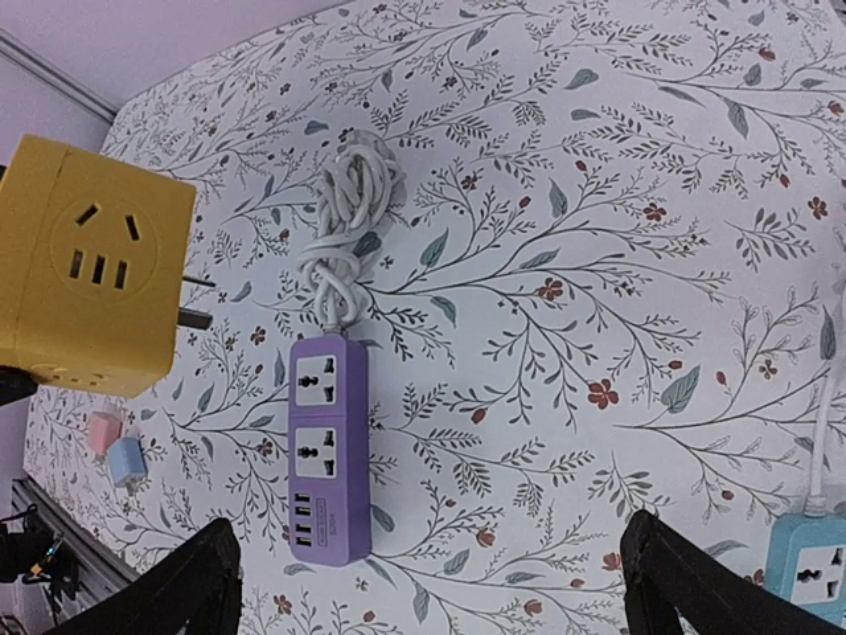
In Hebrew reading order, which of the yellow cube adapter or the purple power strip would be read last?

the yellow cube adapter

To pan the camera from the purple power strip toward the yellow cube adapter, which way should it turn, right or left?

left

In a depth image where larger numbers mean farther from the camera, which would have the larger value, the yellow cube adapter or the purple power strip?

the purple power strip

